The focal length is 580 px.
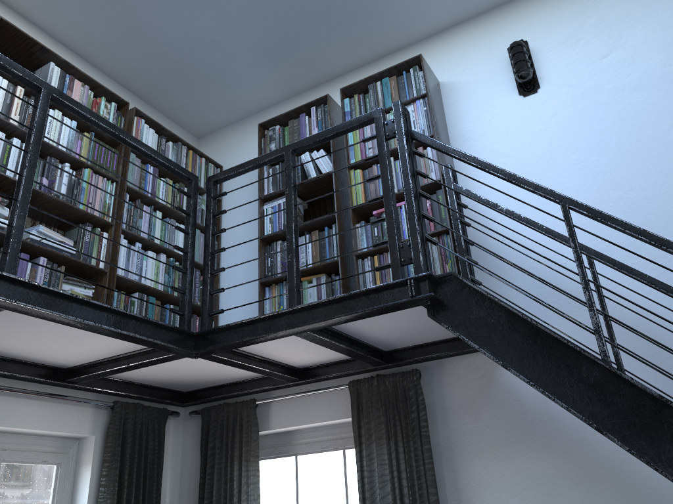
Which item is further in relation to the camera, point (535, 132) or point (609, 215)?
point (535, 132)

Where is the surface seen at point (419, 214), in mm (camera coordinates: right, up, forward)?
(337, 59, 2362)

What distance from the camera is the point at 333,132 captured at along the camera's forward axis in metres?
2.68

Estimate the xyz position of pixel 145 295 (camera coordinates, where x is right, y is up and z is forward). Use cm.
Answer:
(-111, -39, 338)

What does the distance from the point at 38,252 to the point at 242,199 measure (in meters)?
1.56

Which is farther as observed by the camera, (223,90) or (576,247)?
(223,90)

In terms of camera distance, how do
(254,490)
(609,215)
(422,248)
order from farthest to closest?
(254,490) → (422,248) → (609,215)

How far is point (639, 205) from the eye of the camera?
9.12 ft

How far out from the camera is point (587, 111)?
3089 mm

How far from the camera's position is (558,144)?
310 centimetres

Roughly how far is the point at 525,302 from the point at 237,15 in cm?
238

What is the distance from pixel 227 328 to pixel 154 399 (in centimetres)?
121

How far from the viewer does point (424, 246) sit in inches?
90.5

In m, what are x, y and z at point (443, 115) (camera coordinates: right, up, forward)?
(0.64, 0.68, 3.49)

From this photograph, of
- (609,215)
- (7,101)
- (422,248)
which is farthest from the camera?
(7,101)

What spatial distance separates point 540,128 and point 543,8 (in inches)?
32.5

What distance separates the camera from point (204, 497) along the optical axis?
3.27 metres

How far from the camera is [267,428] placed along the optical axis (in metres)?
3.38

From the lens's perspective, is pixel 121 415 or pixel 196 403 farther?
pixel 196 403

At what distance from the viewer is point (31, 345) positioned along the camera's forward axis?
2607 millimetres

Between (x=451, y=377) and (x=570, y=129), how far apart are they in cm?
145

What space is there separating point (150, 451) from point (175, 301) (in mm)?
870

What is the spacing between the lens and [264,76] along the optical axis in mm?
4075
